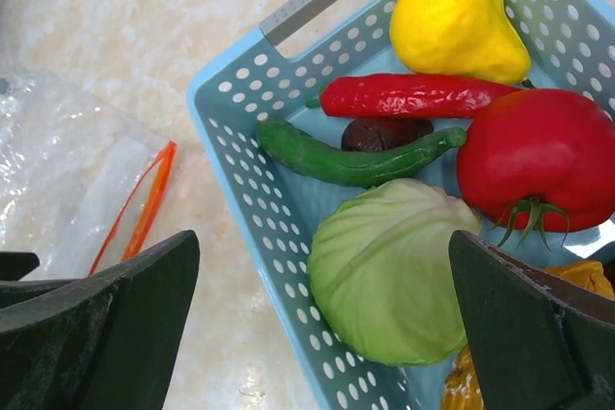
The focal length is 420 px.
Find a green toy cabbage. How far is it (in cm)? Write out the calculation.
Pixel: (381, 284)
Endpoints: (379, 361), (403, 179)
Apparent size = sqrt((403 - 379)**2 + (361 - 179)**2) = 184 px
Actual size ~ 9.3 cm
Distance = focal length * actual size / apparent size = 420 * 9.3 / 184 = 21.2 cm
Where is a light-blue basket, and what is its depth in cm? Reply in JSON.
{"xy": [596, 58], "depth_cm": 21.2}
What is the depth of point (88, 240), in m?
0.38
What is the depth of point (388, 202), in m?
0.21
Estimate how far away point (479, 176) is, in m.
0.21
